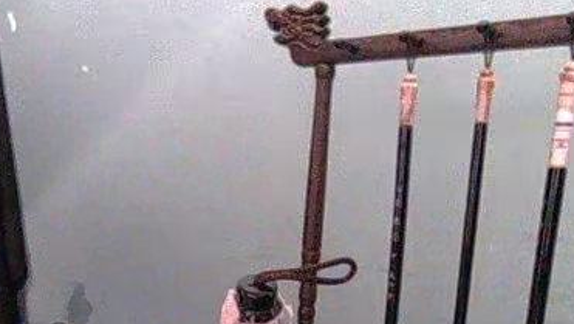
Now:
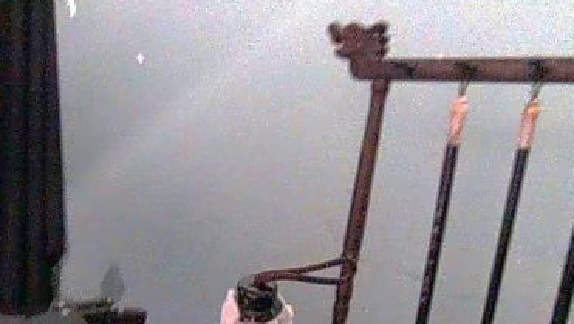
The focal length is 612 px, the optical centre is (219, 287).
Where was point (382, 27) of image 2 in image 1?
[321, 7]
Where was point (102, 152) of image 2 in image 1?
[55, 169]
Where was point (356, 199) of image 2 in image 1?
[310, 194]
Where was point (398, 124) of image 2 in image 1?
[352, 113]
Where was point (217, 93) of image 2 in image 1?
[165, 97]
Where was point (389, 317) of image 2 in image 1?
[361, 316]
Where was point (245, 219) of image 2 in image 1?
[205, 226]
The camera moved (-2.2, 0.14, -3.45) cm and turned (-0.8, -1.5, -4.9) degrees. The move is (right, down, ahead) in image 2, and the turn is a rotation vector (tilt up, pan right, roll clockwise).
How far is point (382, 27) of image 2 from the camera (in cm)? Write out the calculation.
Same point in image 1: (321, 7)
Lens distortion: small
Corrected for the turn = (321, 7) rotated by (0.8, 1.5, 4.9) degrees = (362, 6)
Disparity in y = 6 - 27 = -21 px
Pixels from centre = 6 - 287 = -281 px
Depth = (focal length * move down - pixels from centre * move ahead) / disparity = (612 * 0.14 - (-281) * (-3.45)) / (-21) = (85.68 - 969.45) / (-21) = -883.77 / (-21) = 42.1 cm
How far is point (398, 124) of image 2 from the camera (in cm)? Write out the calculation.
Same point in image 1: (352, 113)
Lens distortion: small
Corrected for the turn = (352, 113) rotated by (0.8, 1.5, 4.9) degrees = (384, 115)
Disparity in x = 384 - 398 = -14 px
Pixels from centre = 384 - 219 = 165 px
Depth = (focal length * move right - pixels from centre * move ahead) / disparity = (612 * (-2.2) - 165 * (-3.45)) / (-14) = (-1346.4 - (-569.25)) / (-14) = -777.15 / (-14) = 55.5 cm
